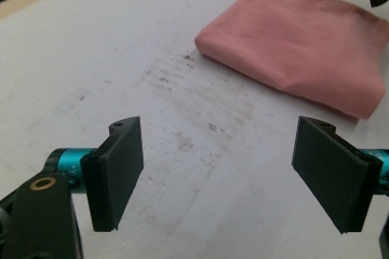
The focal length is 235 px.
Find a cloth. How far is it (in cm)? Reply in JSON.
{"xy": [298, 51], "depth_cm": 24.4}
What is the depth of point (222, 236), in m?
0.168
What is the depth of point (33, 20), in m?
0.323
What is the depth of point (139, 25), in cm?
31.8
